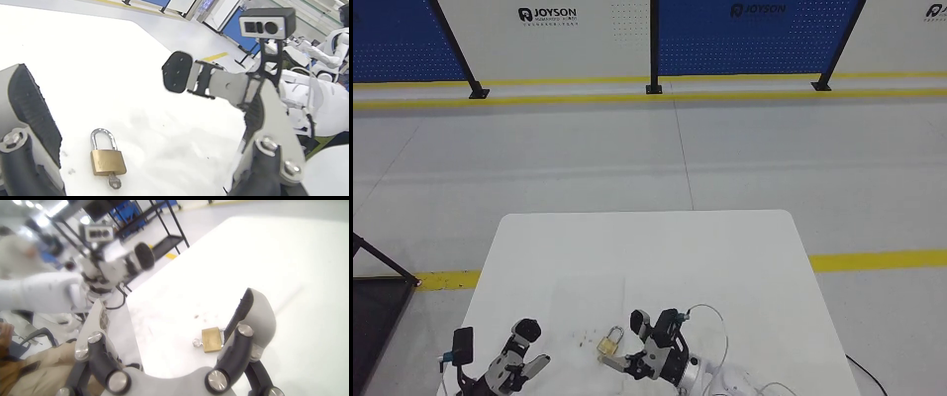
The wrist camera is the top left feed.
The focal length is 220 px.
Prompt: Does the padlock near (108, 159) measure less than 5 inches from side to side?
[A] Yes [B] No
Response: A

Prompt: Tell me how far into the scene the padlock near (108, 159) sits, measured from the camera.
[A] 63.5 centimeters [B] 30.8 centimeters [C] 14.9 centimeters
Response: B

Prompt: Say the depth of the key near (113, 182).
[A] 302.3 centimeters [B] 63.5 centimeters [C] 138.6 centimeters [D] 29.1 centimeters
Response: D

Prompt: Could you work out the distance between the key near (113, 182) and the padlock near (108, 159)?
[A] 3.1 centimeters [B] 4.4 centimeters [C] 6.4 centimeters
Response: A

